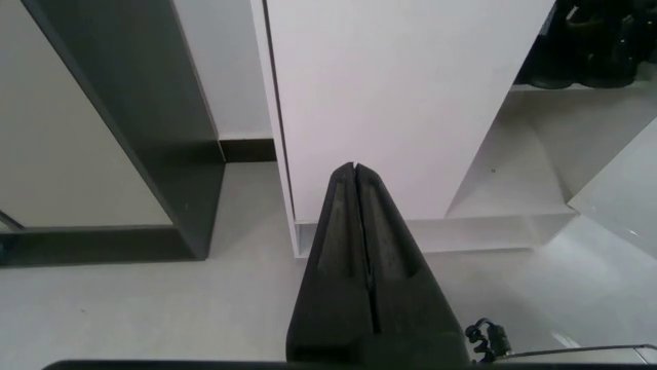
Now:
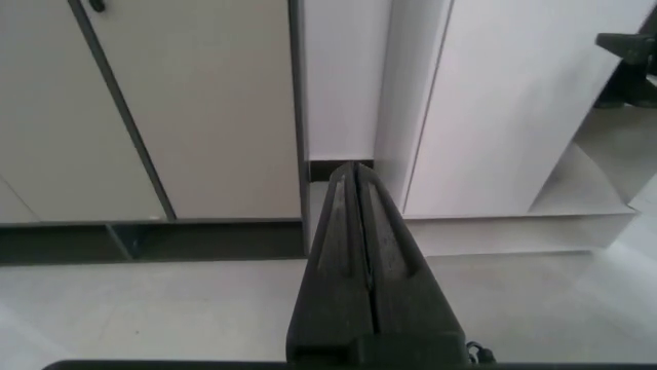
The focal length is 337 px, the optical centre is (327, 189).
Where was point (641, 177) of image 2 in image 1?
[584, 173]
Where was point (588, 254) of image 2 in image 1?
[528, 251]
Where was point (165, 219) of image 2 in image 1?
[8, 229]
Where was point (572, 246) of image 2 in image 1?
[506, 245]
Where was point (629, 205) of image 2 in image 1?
[569, 204]
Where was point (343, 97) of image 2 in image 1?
[238, 67]
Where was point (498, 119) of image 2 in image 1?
[381, 116]
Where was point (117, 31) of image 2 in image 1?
out of view
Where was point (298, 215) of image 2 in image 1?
[164, 221]
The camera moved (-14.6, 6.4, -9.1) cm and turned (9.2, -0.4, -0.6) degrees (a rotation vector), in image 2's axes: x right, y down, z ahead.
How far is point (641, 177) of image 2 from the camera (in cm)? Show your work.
In image 1: (584, 173)
Lens distortion: small
With the camera's turn undone = (584, 173) rotated by (-9.2, 0.4, 0.6) degrees = (589, 230)
Disparity in y = 230 - 177 = 53 px
Pixels from centre = 230 - 189 = 41 px
Depth = (focal length · move down - pixels from centre · move ahead) / disparity = (337 · 6.4 - 41 · (-9.1)) / 53 = (2156.8 - (-373.1)) / 53 = 2529.9 / 53 = 47.7 cm
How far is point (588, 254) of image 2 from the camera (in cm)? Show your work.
In image 1: (528, 251)
Lens distortion: small
With the camera's turn undone = (528, 251) rotated by (-9.2, 0.4, 0.6) degrees = (539, 312)
Disparity in y = 312 - 254 = 58 px
Pixels from centre = 312 - 189 = 123 px
Depth = (focal length · move down - pixels from centre · move ahead) / disparity = (337 · 6.4 - 123 · (-9.1)) / 58 = (2156.8 - (-1119.3)) / 58 = 3276.1 / 58 = 56.5 cm
